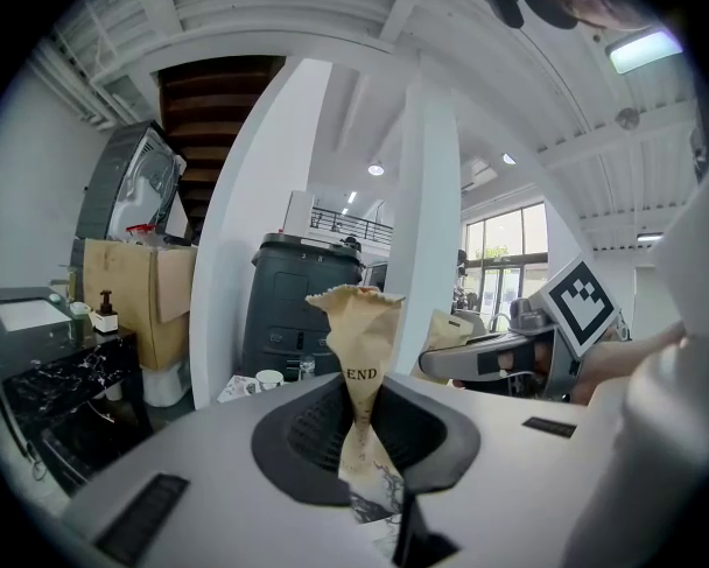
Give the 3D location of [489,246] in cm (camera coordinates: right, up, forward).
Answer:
(497.5, 139.3, 549.9)

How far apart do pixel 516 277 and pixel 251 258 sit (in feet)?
21.778

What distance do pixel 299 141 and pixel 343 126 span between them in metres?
3.385

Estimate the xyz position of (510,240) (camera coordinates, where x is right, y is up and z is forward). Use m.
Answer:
(5.194, 1.456, 4.649)

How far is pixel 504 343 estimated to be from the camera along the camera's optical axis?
0.392 ft

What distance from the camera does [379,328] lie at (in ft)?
0.263

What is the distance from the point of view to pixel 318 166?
4987 mm

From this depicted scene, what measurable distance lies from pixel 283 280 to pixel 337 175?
18.580 ft

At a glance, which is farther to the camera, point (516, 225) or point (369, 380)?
point (516, 225)

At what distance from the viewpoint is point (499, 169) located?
152.44 inches

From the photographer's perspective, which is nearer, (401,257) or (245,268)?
(401,257)

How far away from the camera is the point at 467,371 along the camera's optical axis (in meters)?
0.132

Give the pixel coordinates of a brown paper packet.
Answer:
(359, 356)

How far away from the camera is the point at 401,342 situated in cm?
59.3

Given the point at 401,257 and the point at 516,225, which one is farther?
the point at 516,225

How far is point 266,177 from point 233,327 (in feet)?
3.187

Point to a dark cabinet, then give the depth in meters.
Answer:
(297,299), 0.801 meters

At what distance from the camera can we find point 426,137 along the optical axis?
24.49 inches

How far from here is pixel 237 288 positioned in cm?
91.8
